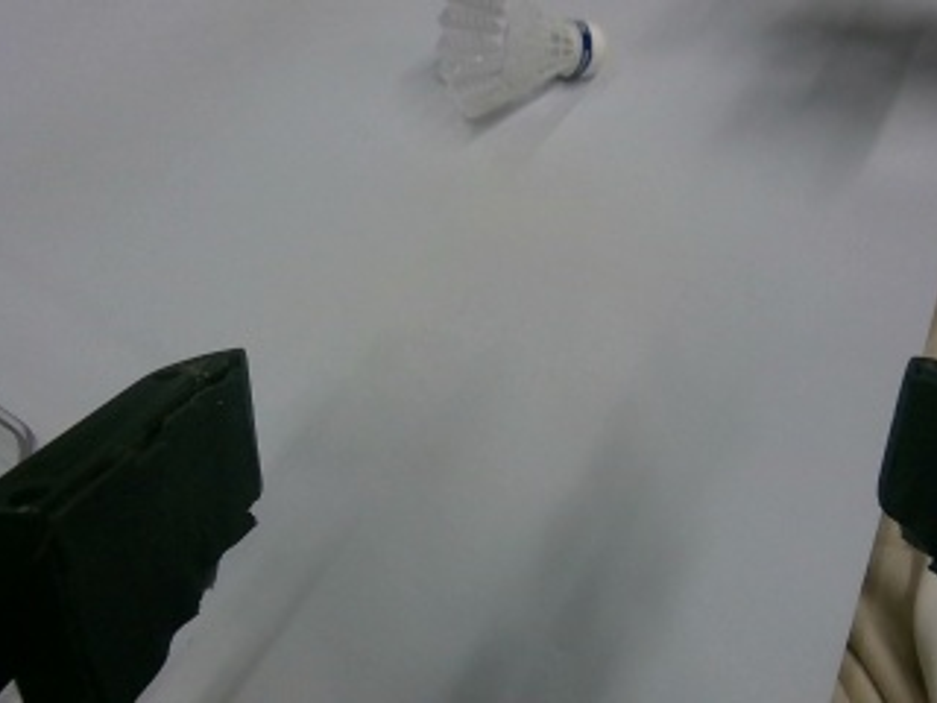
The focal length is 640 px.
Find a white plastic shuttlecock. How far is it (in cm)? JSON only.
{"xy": [510, 48], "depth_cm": 28.8}
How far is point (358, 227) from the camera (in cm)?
26.5
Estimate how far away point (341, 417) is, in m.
0.219
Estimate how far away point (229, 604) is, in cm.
18.5
